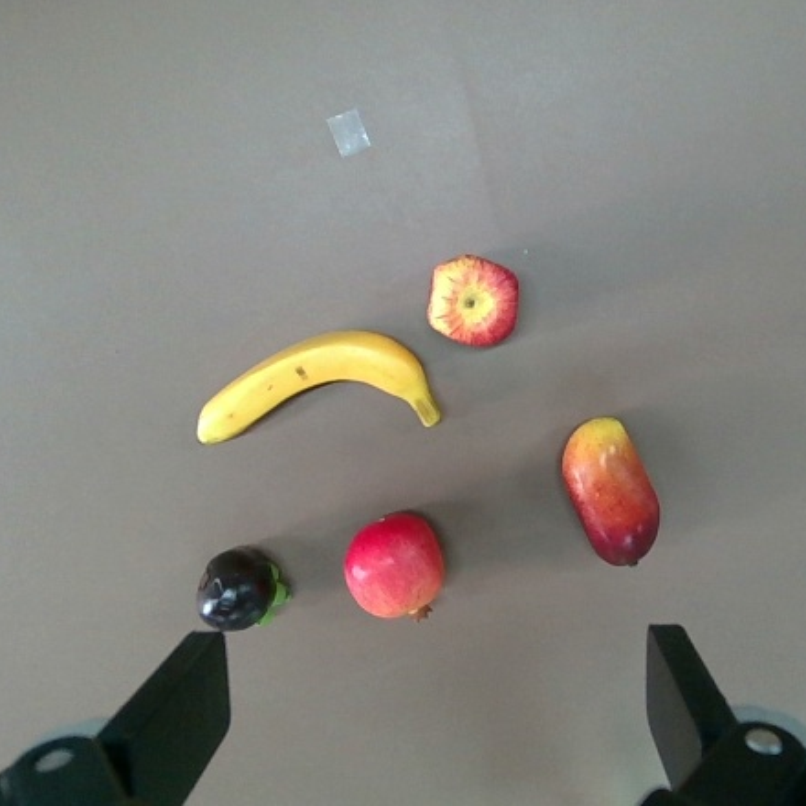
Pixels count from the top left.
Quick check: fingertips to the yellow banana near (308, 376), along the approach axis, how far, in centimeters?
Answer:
about 37.3cm
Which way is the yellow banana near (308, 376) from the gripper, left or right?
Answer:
left
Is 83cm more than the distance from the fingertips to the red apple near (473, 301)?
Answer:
yes
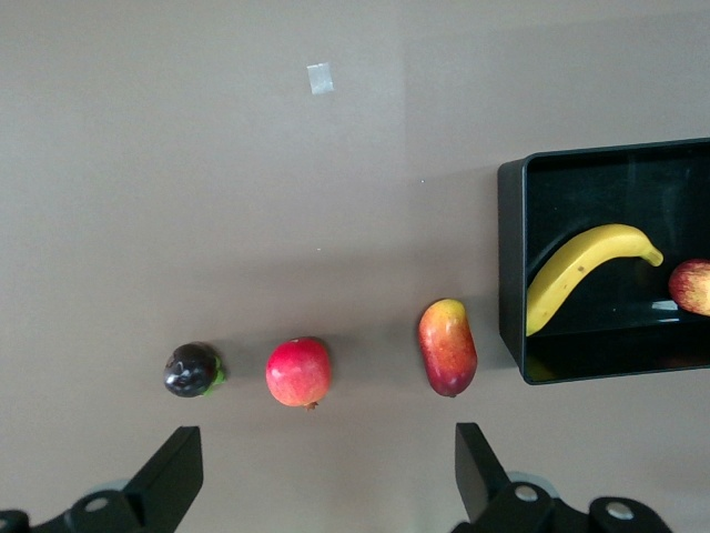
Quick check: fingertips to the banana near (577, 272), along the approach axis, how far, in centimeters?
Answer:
about 33.1cm
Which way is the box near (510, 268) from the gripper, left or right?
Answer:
right
